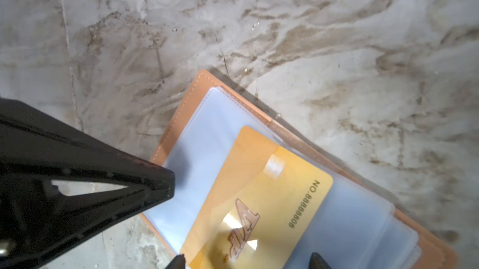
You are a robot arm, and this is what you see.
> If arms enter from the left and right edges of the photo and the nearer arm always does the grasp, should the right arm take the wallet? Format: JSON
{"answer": "yes"}
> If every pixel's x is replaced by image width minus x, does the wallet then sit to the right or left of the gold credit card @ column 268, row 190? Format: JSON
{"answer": "left"}
